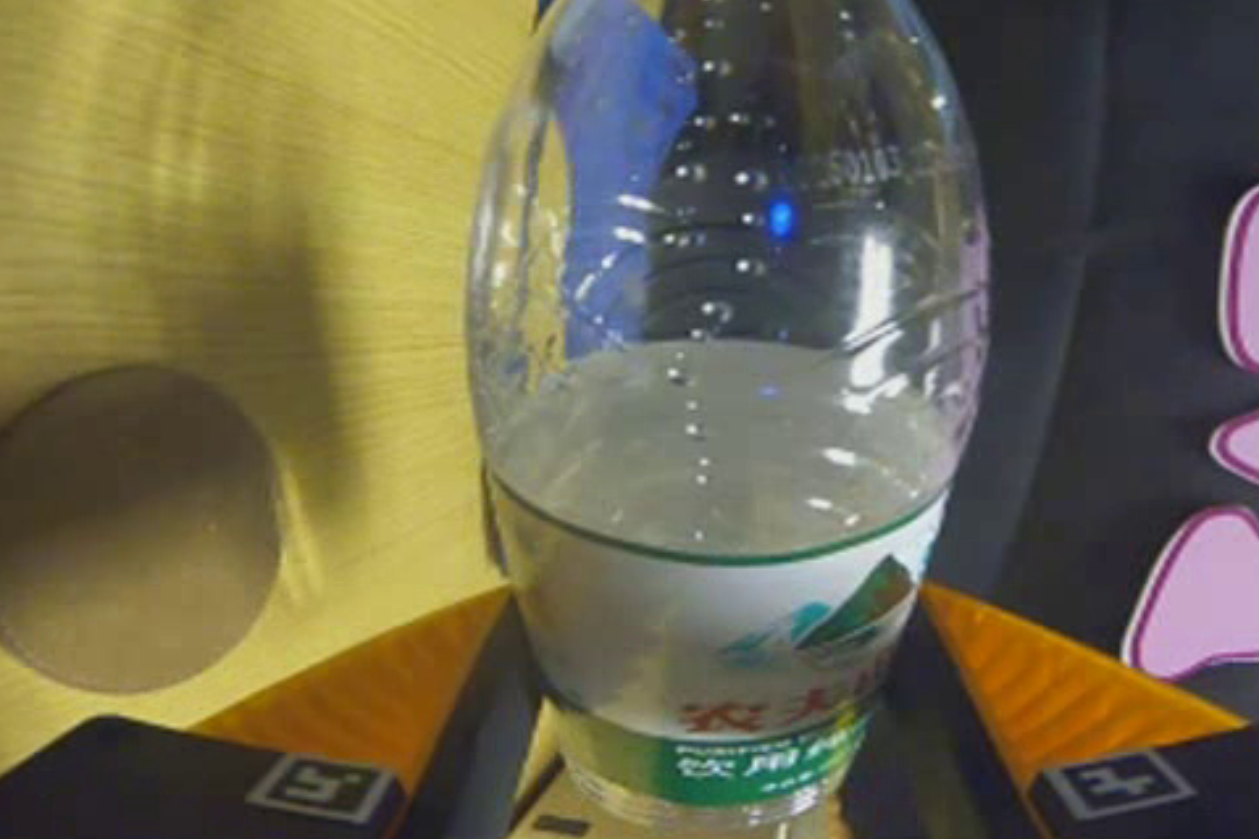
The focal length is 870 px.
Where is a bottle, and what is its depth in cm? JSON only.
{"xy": [724, 311], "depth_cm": 8.8}
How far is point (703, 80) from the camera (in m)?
0.084
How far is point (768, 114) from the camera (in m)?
0.084
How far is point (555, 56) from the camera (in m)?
0.091
